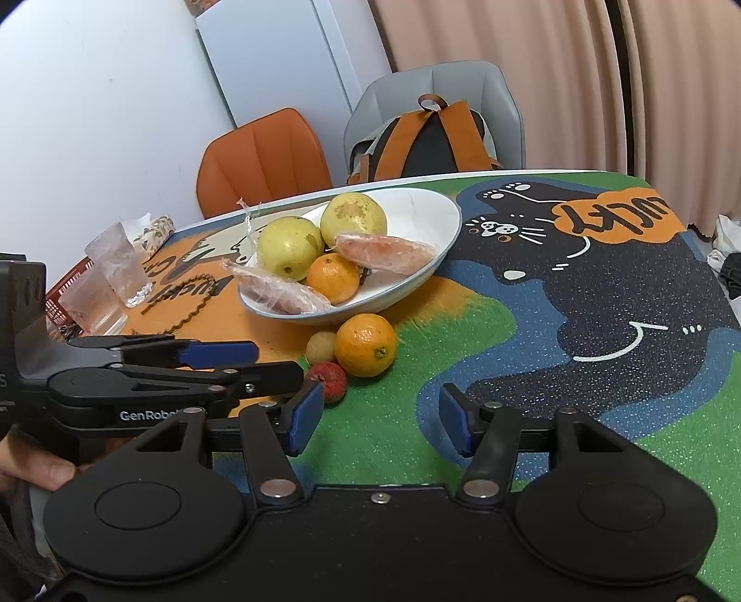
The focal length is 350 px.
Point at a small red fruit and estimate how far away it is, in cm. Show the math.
Position in the image: (328, 373)
Opposite edges: (315, 364), (343, 397)
Size in pixels = sqrt((343 - 315)^2 + (397 - 364)^2) = 43 px
True size ≈ 2.6 cm
Depth = focal length * true size / size in pixels = 350 * 2.6 / 43 = 21.2 cm
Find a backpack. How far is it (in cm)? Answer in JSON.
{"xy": [451, 139], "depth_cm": 65.2}
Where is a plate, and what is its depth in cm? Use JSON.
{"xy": [417, 214], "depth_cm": 32.8}
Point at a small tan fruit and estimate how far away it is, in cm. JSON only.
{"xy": [320, 348], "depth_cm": 22.4}
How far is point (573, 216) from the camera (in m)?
0.299
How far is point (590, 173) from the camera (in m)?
0.365
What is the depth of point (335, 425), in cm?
20.0
